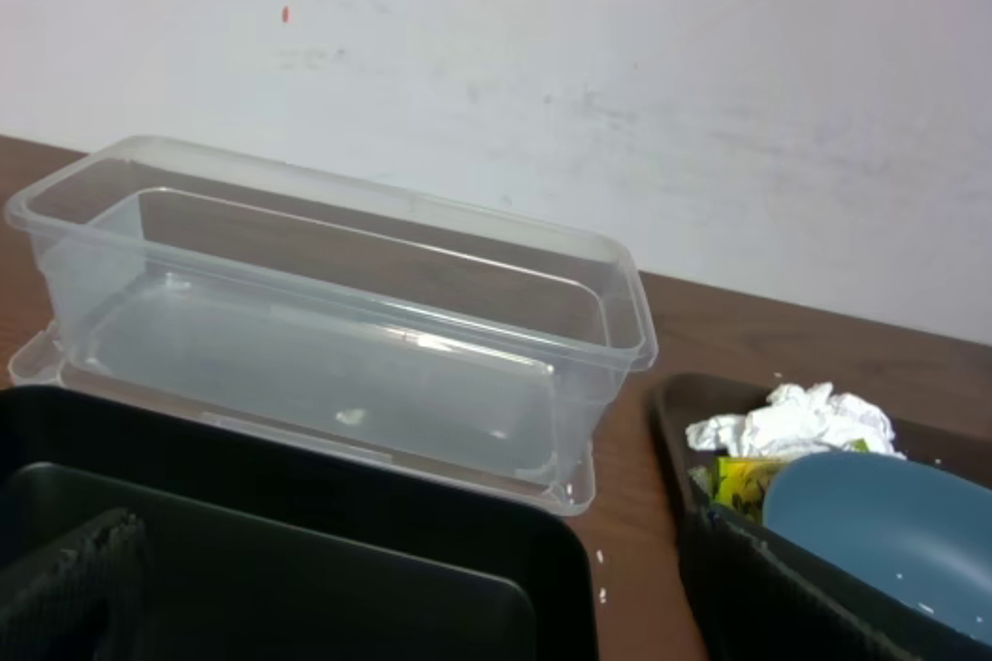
Imagine wiping the image blank with a sideways stroke beginning at the right border. Does the black tray near (328, 558) vanish ahead of the centre point?
No.
If you had to point to where the small light-blue bowl near (906, 526) isn't, would you point left or right of centre?
Left.
